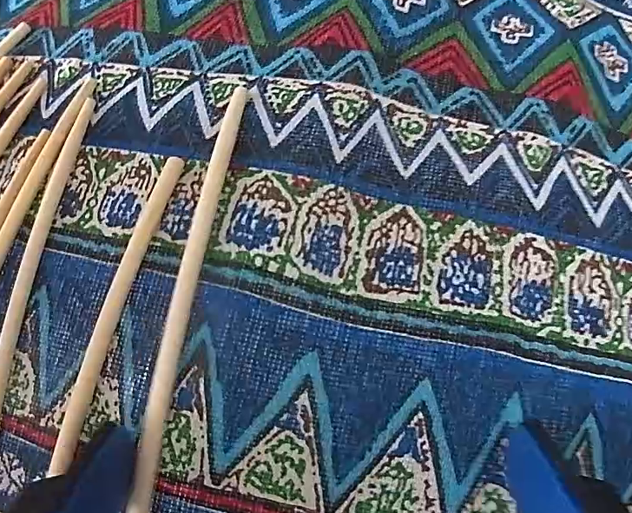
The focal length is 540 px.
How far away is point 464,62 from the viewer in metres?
0.153

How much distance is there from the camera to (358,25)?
0.510 feet

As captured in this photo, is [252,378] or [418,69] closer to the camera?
[252,378]

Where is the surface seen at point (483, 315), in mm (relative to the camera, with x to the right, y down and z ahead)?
(41, 14, 126)

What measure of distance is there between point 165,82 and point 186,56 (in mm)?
12

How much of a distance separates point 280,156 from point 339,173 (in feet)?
0.053

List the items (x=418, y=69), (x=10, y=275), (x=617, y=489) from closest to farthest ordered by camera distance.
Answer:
(x=617, y=489) → (x=10, y=275) → (x=418, y=69)

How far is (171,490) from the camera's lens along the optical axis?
11.3 cm

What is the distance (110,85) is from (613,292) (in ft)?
0.516

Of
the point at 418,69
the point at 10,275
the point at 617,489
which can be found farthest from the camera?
the point at 418,69

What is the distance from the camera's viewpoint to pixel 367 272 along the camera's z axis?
130 millimetres

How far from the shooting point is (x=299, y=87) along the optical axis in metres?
0.147

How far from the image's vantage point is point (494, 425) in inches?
4.61

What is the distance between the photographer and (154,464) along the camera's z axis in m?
0.115

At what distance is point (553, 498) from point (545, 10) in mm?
155

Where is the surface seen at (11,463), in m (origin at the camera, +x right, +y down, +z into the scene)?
(-0.079, 0.052, 0.114)

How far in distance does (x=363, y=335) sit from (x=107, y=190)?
3.12 inches

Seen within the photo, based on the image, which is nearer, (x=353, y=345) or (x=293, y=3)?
(x=353, y=345)

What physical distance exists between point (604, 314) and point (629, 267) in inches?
0.64

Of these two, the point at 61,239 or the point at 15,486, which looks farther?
the point at 61,239

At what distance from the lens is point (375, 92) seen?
0.146m

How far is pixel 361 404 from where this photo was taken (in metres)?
0.120

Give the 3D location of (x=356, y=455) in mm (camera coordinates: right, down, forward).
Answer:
(9, 45, 116)
